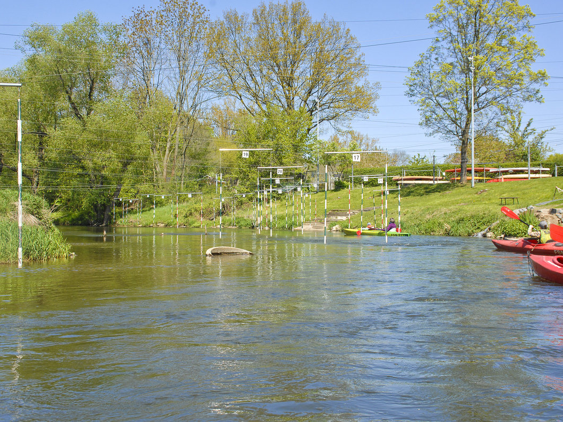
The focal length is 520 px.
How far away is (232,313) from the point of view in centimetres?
955

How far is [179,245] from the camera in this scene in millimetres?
26680

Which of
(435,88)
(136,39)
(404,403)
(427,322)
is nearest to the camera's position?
(404,403)

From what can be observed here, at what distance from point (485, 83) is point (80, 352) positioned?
127 ft

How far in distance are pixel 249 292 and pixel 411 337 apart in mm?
4876

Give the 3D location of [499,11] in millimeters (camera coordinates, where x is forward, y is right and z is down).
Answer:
(38893, 16091, -14728)

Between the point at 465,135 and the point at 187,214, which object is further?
the point at 187,214

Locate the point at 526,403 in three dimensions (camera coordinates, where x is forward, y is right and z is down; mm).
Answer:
(5331, 2478, 1943)

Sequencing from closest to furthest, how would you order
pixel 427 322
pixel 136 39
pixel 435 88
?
pixel 427 322 → pixel 435 88 → pixel 136 39

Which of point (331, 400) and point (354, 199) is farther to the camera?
point (354, 199)

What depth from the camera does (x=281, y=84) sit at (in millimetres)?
51284

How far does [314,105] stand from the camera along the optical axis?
51912mm

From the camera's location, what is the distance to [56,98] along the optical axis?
43.6 m

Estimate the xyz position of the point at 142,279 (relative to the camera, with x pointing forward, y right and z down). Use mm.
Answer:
(14218, -3784, 1870)

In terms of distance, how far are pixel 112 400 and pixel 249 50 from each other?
155 ft

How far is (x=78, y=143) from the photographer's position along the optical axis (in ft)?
140

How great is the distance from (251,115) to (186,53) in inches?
343

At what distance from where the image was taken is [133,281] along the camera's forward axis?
13904 millimetres

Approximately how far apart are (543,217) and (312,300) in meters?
18.3

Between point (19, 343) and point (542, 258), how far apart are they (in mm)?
12035

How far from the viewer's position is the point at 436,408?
16.9 feet

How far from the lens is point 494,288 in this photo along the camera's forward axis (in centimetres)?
1234

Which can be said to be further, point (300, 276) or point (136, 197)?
point (136, 197)
